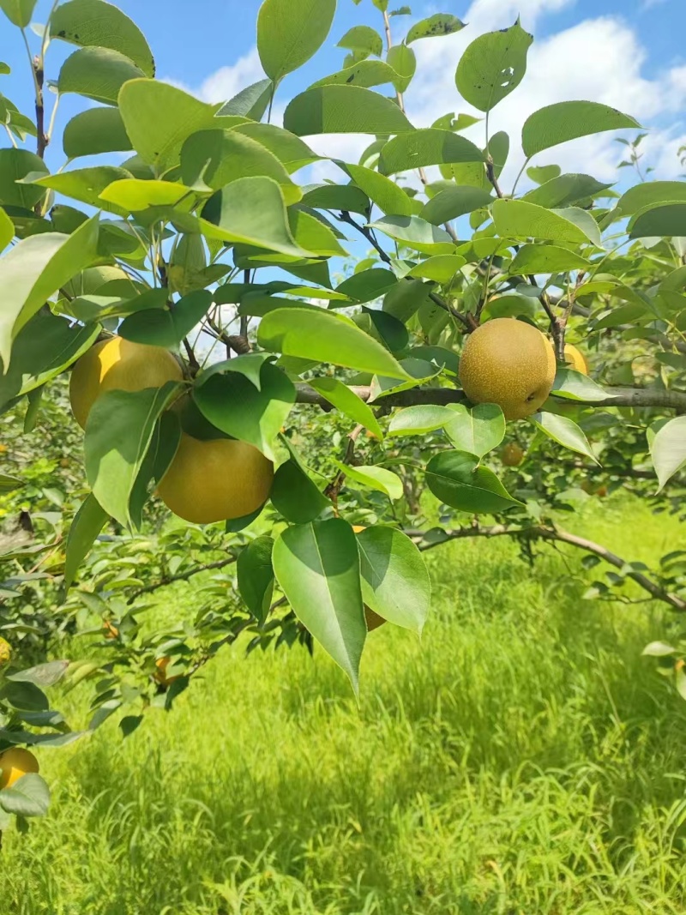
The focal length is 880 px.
Does the leaf with holes at (493, 67) appear closer to the camera than the green leaf at (326, 587) in this picture?
[a] No [b] Yes
-> a
Next, the distance between the yellow pear at (216, 480) and the point at (506, 332).
[a] 52.0 cm [b] 30.8 cm
-> b
dist the leaf with holes at (493, 67) to the green leaf at (326, 587)?
[a] 26.7 cm [b] 51.8 cm [c] 195.8 cm [d] 100.7 cm
-> b
The point at (506, 332) vs the point at (339, 96), which is nearer the lens?
[a] the point at (506, 332) [b] the point at (339, 96)
-> b
What's the depth of the yellow pear at (216, 480) in this frame?
[a] 30.1 cm [b] 14.2 cm [c] 63.8 cm [d] 135.1 cm
-> c
Give me the depth of the point at (202, 157).
[a] 56.4 cm [b] 98.5 cm [c] 32.3 cm
-> a
